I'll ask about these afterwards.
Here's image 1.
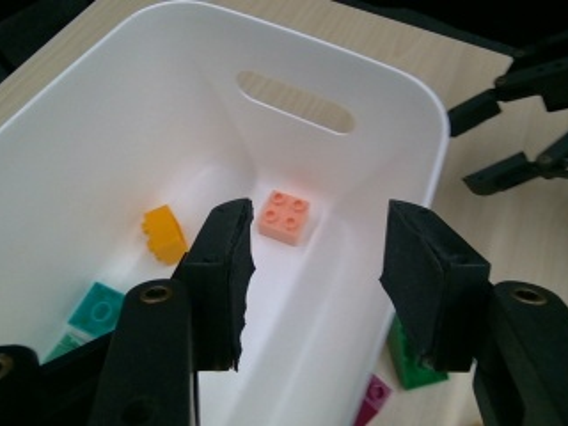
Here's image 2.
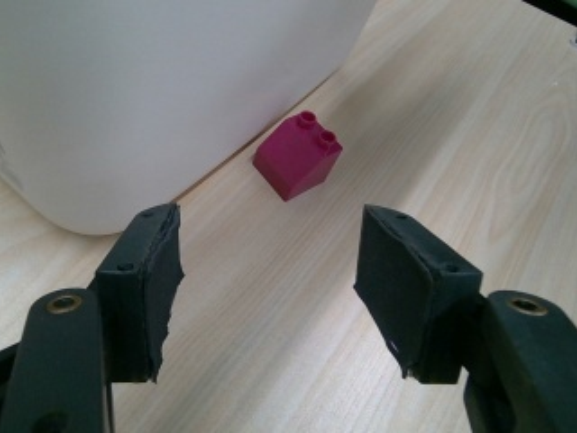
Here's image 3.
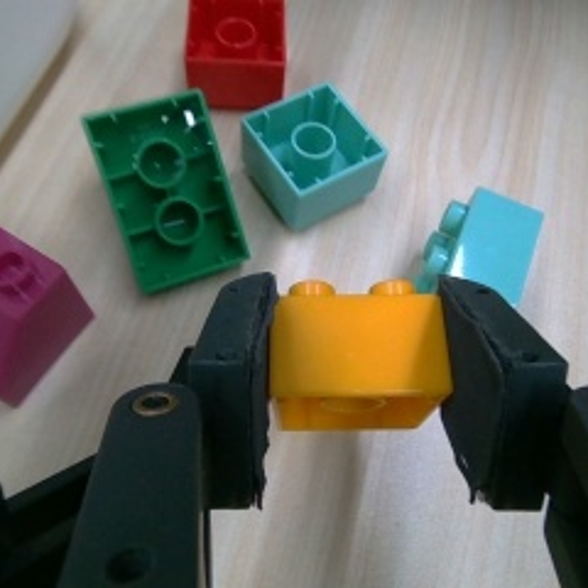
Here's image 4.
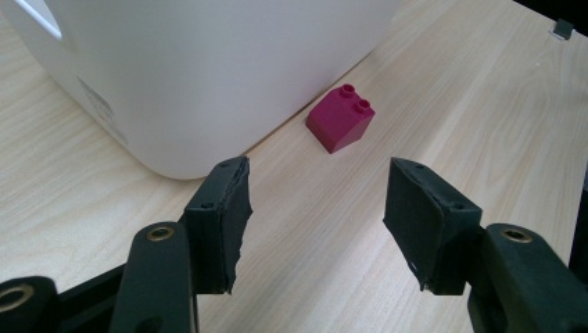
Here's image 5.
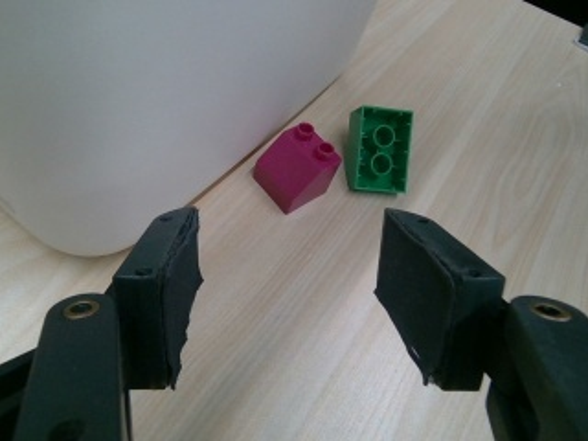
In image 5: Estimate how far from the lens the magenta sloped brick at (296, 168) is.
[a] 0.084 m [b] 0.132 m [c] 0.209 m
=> c
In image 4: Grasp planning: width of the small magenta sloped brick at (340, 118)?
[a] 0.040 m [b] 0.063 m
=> a
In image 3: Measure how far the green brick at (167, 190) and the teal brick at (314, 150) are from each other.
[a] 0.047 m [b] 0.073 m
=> a
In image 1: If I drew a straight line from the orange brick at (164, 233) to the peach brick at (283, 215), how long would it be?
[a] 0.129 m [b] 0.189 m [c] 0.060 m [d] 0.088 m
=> d
